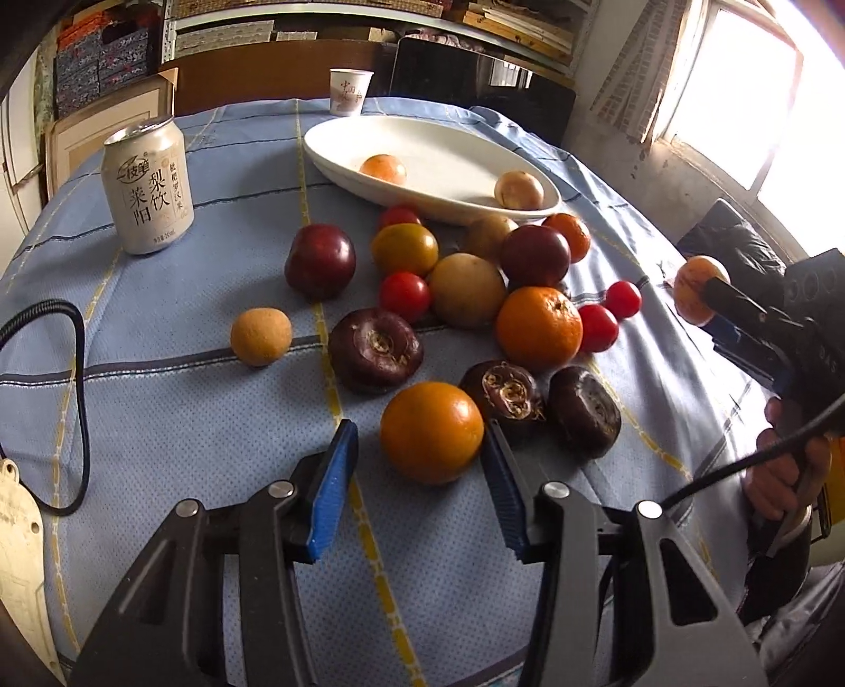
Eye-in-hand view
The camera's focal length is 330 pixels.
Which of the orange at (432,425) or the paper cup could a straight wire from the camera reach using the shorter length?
The orange

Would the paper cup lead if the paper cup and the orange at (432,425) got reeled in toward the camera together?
No

